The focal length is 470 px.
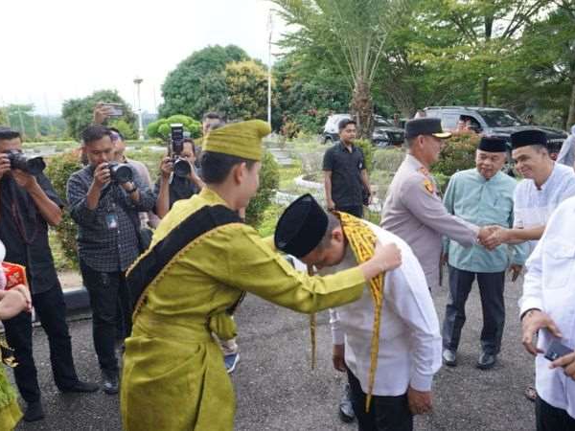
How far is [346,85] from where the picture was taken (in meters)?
21.9

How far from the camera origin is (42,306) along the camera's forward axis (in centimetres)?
323

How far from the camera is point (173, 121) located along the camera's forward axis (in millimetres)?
17129

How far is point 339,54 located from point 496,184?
14784mm

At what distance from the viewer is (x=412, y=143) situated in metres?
3.31

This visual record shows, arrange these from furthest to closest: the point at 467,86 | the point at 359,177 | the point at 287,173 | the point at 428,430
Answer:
the point at 467,86
the point at 287,173
the point at 359,177
the point at 428,430

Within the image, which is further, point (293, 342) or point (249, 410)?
point (293, 342)

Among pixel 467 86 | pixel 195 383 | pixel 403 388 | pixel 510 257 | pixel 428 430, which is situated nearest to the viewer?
pixel 195 383

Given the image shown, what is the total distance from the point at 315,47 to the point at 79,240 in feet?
56.0

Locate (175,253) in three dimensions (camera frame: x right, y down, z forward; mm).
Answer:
(-398, 135, 1656)

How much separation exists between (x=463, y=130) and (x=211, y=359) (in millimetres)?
9687

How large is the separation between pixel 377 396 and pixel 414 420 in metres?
1.18

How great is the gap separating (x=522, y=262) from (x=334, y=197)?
9.37ft

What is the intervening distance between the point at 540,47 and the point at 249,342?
1247 cm

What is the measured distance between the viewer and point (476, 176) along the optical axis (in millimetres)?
3784

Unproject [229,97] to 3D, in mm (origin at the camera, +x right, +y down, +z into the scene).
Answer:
(-3147, -6415, 25250)

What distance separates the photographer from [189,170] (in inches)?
139

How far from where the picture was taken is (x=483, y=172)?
3722 mm

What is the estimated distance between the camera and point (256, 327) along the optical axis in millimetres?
4501

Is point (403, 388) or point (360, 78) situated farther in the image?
point (360, 78)

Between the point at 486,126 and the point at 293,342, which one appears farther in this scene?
the point at 486,126

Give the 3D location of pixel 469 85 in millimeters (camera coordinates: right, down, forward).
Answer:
(7948, -5686, 20506)

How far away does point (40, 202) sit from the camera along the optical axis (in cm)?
309
